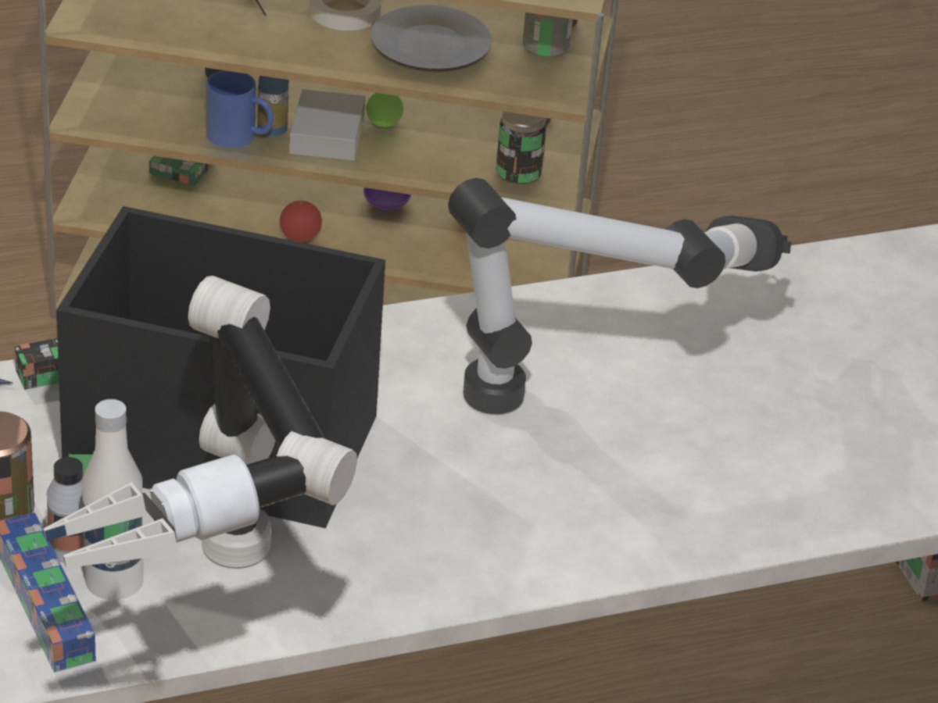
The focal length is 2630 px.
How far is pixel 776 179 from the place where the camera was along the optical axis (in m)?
4.878

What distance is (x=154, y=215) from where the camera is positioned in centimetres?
287.4

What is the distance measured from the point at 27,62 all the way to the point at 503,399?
2314 mm

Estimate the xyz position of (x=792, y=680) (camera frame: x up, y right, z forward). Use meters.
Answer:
(-0.482, 0.473, 3.843)

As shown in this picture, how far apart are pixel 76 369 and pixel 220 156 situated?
1423mm

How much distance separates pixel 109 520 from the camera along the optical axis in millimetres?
2446

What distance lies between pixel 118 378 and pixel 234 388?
202 mm

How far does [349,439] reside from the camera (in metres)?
2.847

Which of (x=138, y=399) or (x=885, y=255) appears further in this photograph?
(x=885, y=255)

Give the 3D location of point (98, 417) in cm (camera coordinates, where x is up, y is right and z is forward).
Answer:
(-6.5, -36.4, 258.5)

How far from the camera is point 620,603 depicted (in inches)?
109.33

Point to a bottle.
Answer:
[101,482]

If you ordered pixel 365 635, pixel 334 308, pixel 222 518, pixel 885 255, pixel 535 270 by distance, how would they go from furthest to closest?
pixel 535 270 > pixel 885 255 > pixel 334 308 > pixel 365 635 > pixel 222 518

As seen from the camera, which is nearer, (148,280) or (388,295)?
(148,280)

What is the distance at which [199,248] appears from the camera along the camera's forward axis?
2880 millimetres

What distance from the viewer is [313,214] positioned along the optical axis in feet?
13.977

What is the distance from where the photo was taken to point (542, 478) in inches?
114.46

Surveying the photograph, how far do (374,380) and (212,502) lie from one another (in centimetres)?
52.7
